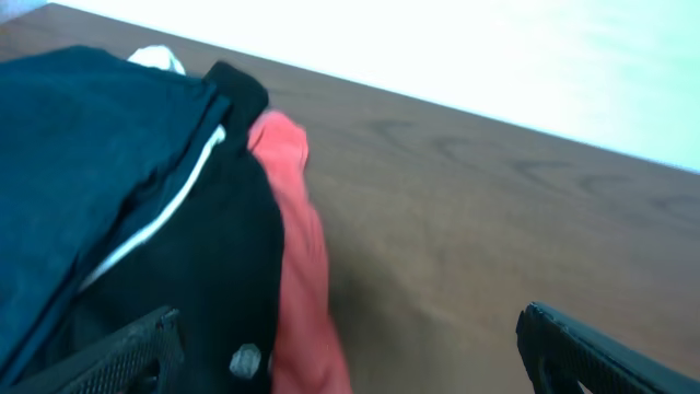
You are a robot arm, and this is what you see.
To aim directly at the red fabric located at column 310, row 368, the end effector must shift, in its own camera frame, down.
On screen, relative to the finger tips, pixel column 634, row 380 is lower.
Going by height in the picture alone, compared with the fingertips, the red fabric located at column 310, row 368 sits lower.
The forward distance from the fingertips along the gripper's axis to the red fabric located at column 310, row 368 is 99 millimetres.
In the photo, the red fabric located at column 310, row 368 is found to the left of the gripper.
